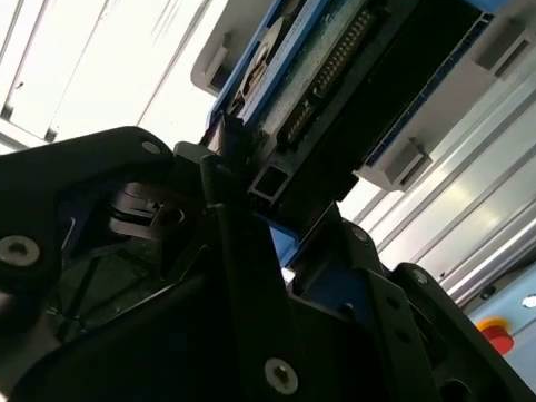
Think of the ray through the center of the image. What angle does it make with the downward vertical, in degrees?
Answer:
32
